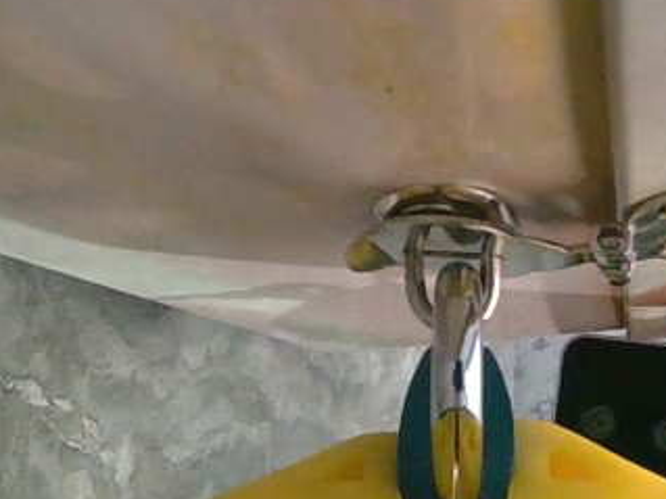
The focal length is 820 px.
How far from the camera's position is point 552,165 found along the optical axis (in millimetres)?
89

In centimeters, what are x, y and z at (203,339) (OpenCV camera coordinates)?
(-2.9, 2.0, 19.7)

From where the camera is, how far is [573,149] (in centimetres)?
8.5

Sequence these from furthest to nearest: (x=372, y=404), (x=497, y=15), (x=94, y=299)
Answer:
(x=372, y=404) → (x=94, y=299) → (x=497, y=15)

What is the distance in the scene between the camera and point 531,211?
10.0 cm

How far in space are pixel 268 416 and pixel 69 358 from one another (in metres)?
0.086

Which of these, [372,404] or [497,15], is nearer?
[497,15]

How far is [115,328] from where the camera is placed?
0.167 m

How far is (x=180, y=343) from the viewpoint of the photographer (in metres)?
0.189

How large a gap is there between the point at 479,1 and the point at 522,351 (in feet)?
2.006

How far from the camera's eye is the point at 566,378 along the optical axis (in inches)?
6.85

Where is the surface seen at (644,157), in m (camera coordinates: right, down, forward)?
(0.033, -0.010, 0.083)

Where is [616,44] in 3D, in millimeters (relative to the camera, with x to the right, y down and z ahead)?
(24, -17, 66)

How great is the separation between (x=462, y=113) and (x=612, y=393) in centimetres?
10.9

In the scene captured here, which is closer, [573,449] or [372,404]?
[573,449]

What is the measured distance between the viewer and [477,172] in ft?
0.300

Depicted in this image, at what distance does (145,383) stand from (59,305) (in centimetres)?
3.2

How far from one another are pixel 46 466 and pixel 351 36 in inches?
4.31

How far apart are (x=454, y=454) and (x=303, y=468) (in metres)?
0.015

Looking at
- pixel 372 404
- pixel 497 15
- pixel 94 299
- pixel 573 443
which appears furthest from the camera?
pixel 372 404

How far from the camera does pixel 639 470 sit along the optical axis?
78 millimetres

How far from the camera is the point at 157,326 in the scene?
0.590 ft
